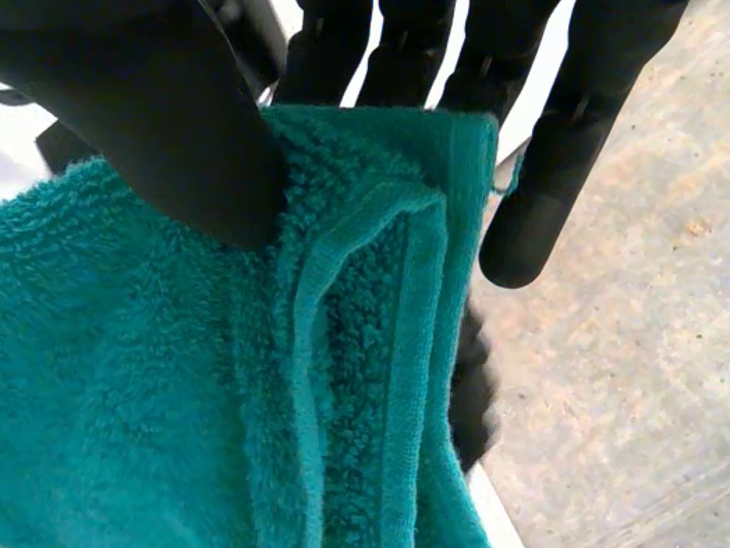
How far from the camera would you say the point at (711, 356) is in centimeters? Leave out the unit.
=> 64.2
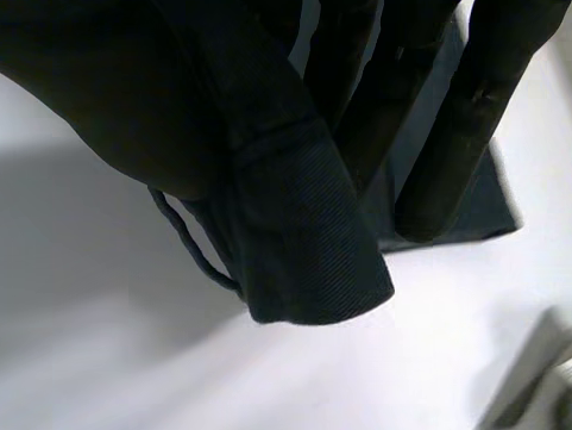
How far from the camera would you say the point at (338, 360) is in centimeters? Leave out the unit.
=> 26.5
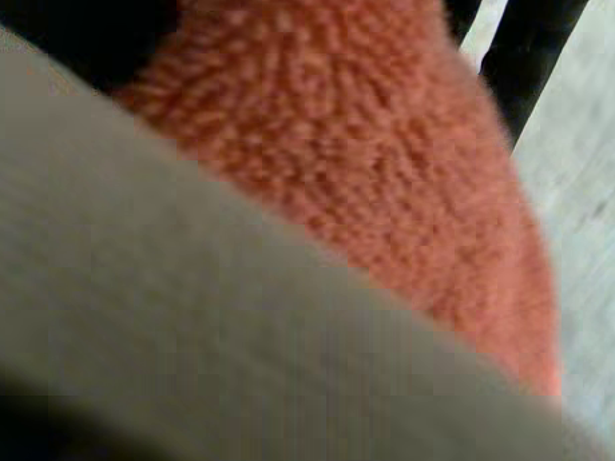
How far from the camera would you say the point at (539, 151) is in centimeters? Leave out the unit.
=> 48.8
